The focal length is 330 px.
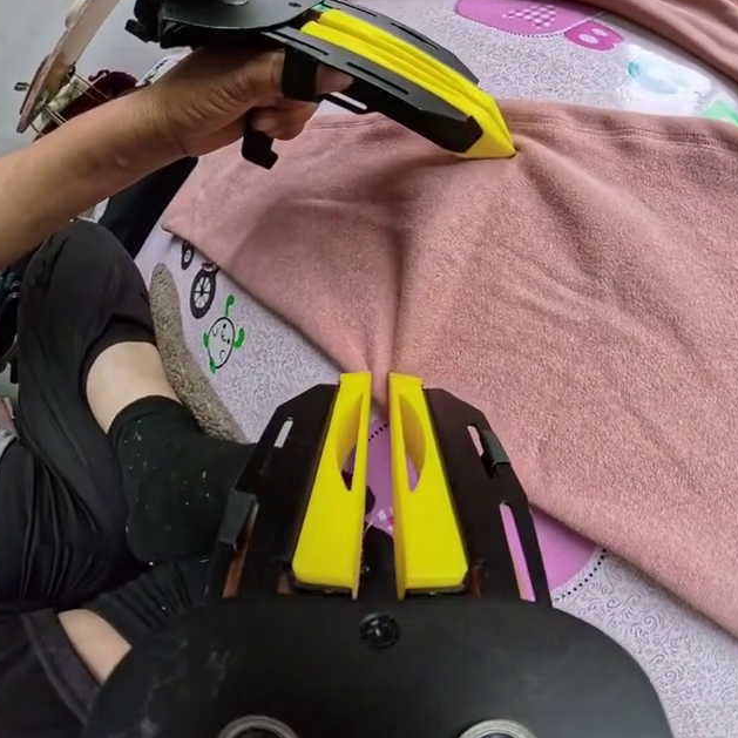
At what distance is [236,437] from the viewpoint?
0.448m

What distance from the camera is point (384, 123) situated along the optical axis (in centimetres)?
41.2

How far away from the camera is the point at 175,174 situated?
796 millimetres

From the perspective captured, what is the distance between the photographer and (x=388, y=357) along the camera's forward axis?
1.138ft
